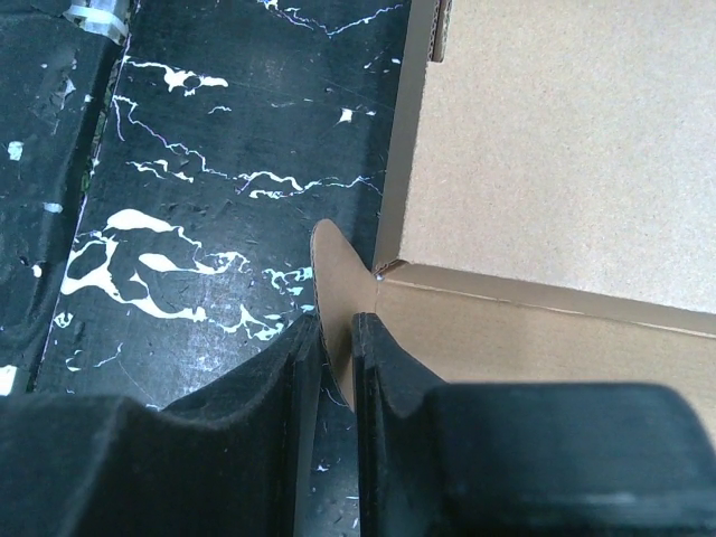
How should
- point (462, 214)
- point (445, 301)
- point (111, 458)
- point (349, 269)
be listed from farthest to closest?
point (445, 301) → point (349, 269) → point (462, 214) → point (111, 458)

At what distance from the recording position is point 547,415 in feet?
0.11

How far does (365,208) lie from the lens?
0.19 m

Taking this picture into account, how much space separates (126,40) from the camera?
0.610ft

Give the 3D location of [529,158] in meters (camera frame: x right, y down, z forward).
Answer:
(0.050, -0.033, 0.128)

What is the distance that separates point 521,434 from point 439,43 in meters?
0.12

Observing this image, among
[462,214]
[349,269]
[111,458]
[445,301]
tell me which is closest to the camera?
[111,458]

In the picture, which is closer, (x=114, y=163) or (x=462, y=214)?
(x=462, y=214)

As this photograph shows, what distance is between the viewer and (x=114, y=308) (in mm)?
175

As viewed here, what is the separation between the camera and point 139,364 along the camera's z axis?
0.17m

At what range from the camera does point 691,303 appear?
12.9cm

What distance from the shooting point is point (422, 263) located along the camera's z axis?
12.4 centimetres

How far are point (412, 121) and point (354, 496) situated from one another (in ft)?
0.47

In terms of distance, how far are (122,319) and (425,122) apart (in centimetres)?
13.8

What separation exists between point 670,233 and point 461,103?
0.07 m

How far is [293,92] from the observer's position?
0.620 ft

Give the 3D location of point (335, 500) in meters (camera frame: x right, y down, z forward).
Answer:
(-0.010, 0.092, 0.176)

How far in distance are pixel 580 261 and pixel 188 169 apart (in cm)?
15.1

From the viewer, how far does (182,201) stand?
18.1 cm

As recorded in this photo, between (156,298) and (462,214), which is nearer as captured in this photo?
(462,214)

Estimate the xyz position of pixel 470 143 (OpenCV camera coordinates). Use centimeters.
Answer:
(3.2, -3.7, 12.7)

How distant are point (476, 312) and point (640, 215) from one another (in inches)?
2.71

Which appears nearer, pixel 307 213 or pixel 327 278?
pixel 327 278
